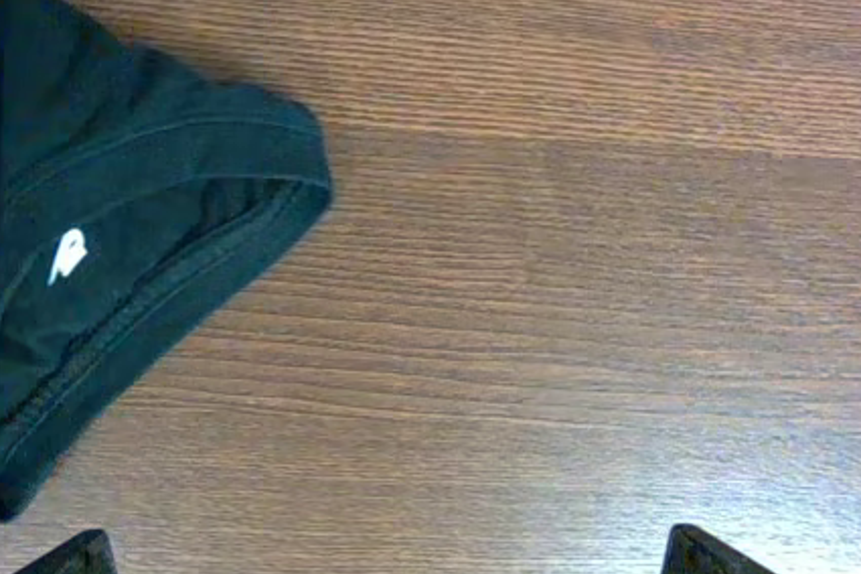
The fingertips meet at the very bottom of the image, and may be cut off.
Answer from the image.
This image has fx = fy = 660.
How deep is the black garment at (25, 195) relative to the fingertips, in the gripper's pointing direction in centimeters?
Approx. 12.4 cm.

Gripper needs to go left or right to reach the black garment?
Left.

